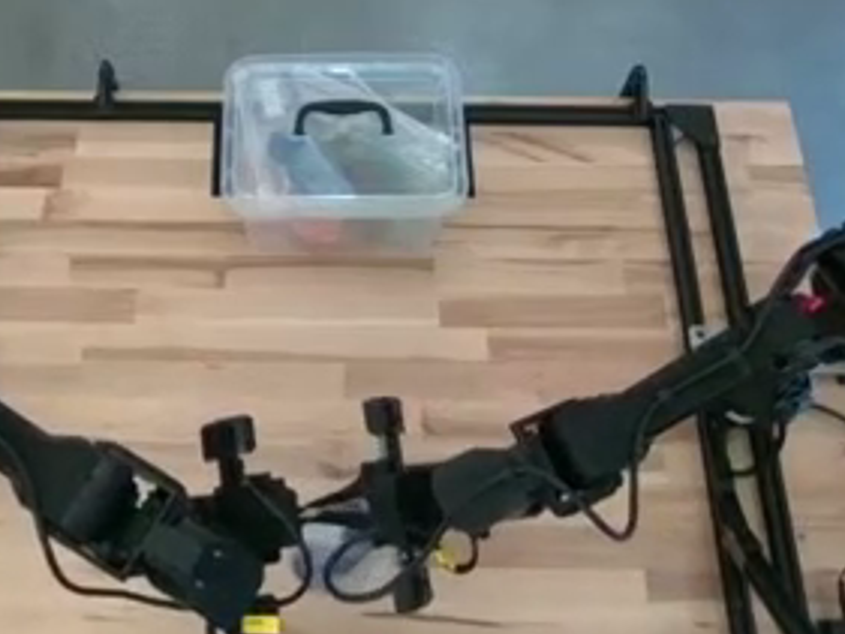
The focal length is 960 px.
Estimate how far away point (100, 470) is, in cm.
69.2
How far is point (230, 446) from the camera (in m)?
0.817
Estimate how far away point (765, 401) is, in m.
0.894
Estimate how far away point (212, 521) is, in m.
0.772
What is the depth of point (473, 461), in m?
0.724
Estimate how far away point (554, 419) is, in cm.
77.8
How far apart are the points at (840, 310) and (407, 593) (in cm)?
40.5
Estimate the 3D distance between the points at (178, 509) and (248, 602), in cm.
10.1
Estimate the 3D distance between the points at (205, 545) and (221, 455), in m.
0.149
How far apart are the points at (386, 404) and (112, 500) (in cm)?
25.5
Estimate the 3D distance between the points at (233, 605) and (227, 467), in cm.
15.4
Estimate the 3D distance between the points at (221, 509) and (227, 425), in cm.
7.8
